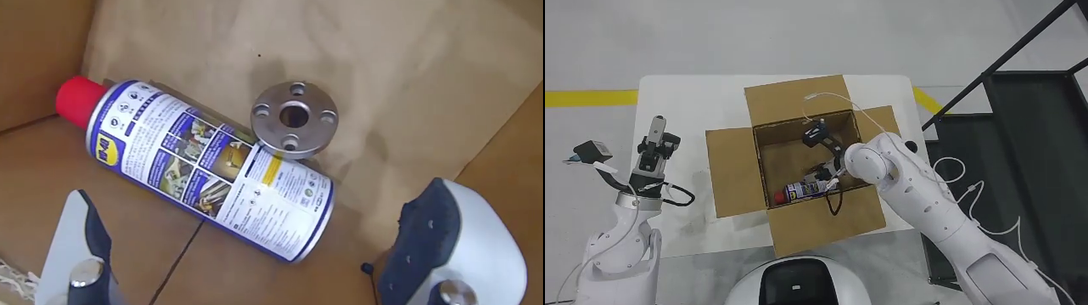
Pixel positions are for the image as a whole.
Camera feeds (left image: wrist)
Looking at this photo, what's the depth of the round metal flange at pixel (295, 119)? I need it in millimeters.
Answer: about 204 millimeters
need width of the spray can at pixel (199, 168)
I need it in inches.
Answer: about 2.3 inches
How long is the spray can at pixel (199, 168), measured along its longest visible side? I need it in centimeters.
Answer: about 19.0 centimeters
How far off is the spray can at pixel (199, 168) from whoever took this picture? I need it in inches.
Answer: about 7.3 inches
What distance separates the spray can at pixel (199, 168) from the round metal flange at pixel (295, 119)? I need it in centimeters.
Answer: about 7.0 centimeters
